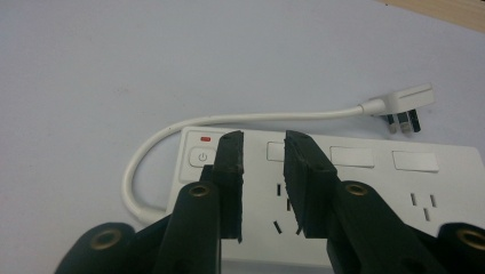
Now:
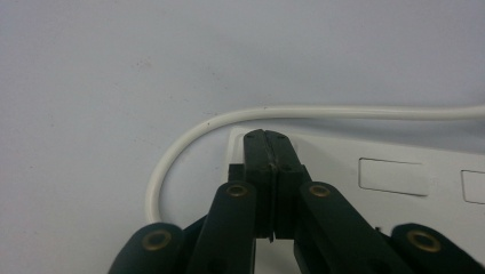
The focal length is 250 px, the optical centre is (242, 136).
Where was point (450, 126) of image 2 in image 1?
[337, 124]
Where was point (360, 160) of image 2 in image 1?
[269, 143]
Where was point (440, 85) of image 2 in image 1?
[330, 98]
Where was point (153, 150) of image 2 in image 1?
[129, 150]
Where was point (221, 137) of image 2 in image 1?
[179, 138]
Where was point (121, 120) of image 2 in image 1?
[104, 130]
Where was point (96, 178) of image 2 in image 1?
[83, 172]
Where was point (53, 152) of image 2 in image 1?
[48, 155]
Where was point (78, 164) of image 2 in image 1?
[68, 163]
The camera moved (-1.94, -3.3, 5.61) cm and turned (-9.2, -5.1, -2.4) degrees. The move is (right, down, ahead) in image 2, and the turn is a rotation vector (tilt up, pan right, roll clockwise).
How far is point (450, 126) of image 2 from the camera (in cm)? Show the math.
Match in image 1: (337, 124)
Lens distortion: small
With the camera's turn undone = (337, 124) rotated by (9.2, 5.1, 2.4) degrees = (367, 87)
Shift in x = 367 - 450 = -83 px
Pixels from centre = 367 - 242 = 125 px
Depth = (focal length * move right - pixels from centre * move ahead) / shift = (250 * (-1.94) - 125 * 5.61) / (-83) = (-485 - 701.25) / (-83) = -1186.25 / (-83) = 14.3 cm
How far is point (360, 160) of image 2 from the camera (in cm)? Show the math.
Match in image 1: (269, 143)
Lens distortion: small
With the camera's turn undone = (269, 143) rotated by (9.2, 5.1, 2.4) degrees = (293, 104)
Shift in x = 293 - 360 = -67 px
Pixels from centre = 293 - 242 = 51 px
Depth = (focal length * move right - pixels from centre * move ahead) / shift = (250 * (-1.94) - 51 * 5.61) / (-67) = (-485 - 286.11) / (-67) = -771.11 / (-67) = 11.5 cm
